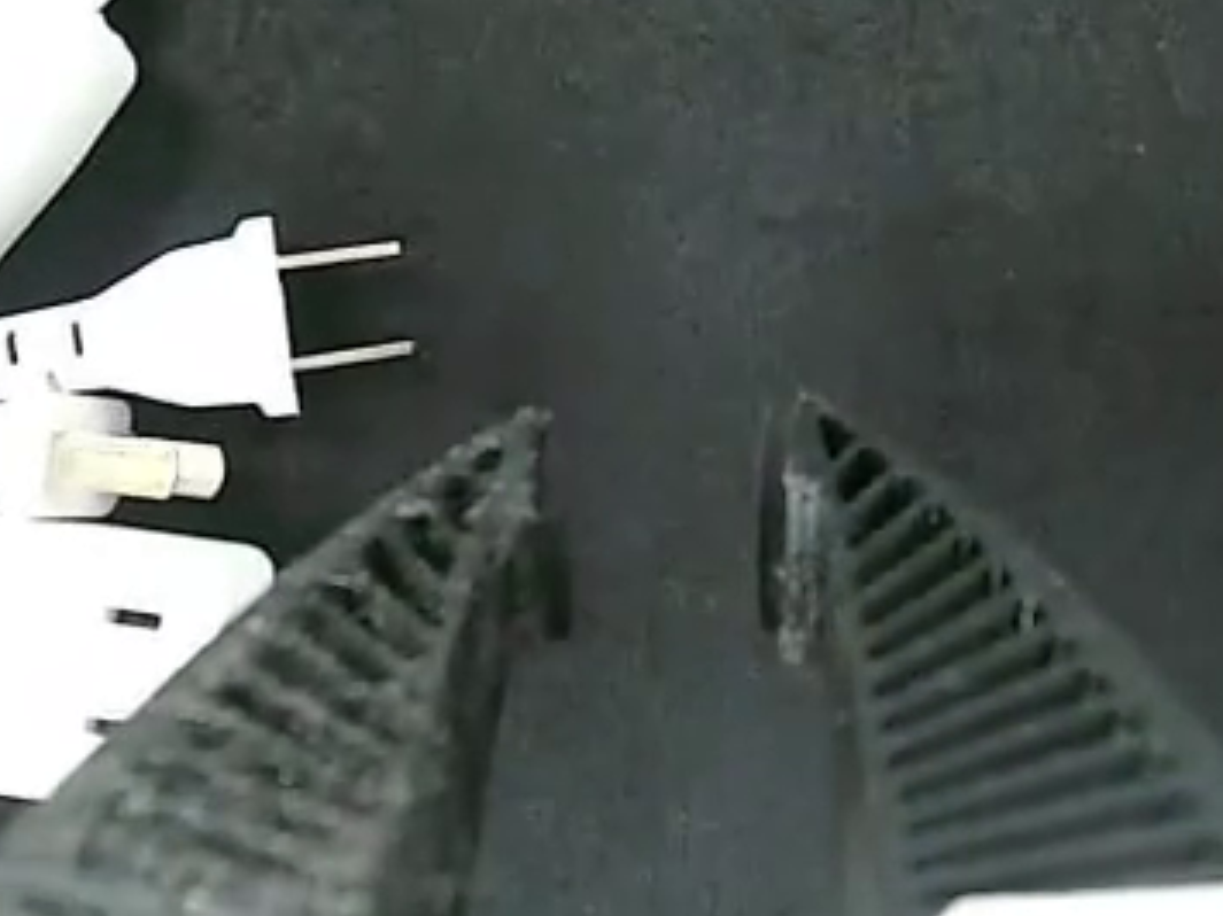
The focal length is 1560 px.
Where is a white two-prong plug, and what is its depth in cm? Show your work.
Location: (194, 332)
Edge pixels: (176, 403), (183, 249)
Span in the image = sqrt((183 - 176)^2 + (403 - 249)^2) = 154 px
Physical span: about 1.8 cm
Depth = focal length * physical span / span in the image = 1560 * 1.8 / 154 = 18.2 cm
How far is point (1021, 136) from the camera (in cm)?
20.4
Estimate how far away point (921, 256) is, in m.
0.20
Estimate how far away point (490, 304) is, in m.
0.20
